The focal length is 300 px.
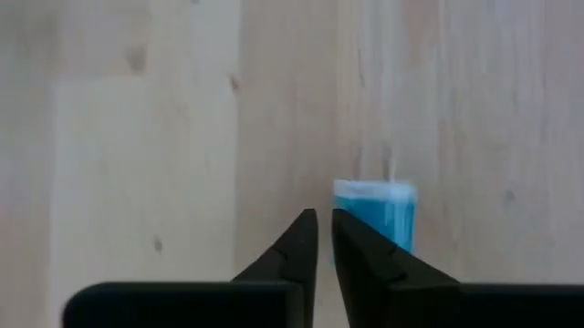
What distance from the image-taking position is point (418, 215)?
13.1 cm

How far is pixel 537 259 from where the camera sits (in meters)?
0.127

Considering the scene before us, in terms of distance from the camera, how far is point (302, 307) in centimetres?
4.9

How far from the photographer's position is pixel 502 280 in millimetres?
128

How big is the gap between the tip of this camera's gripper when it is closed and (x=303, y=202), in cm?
2.7

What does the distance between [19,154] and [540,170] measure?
9.69 inches

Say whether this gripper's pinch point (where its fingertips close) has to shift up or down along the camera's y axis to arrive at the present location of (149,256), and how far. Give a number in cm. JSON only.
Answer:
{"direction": "down", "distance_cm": 2.3}

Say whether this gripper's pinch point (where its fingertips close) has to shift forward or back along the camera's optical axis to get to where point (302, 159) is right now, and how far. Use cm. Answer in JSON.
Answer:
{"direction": "forward", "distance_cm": 2.7}

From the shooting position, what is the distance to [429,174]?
13.2 cm

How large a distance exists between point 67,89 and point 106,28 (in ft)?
0.118

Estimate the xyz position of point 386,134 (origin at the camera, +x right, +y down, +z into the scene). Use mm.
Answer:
(42, -15, 134)

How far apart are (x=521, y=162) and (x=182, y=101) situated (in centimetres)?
15.7

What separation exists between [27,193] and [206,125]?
0.096m

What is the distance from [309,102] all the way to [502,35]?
0.092 m

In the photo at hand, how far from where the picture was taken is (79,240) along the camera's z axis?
142 millimetres

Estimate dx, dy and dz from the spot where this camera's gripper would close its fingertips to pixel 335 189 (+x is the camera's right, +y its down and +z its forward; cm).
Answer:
(0.8, -0.9, 2.2)

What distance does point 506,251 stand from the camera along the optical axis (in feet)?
0.420

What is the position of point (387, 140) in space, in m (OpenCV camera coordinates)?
(0.042, -0.012, 0.134)

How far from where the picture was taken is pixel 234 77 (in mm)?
140

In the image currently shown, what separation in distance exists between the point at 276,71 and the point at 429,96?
7.1cm

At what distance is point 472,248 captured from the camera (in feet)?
0.424

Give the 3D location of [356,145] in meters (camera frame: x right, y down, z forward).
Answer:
(0.028, -0.010, 0.135)
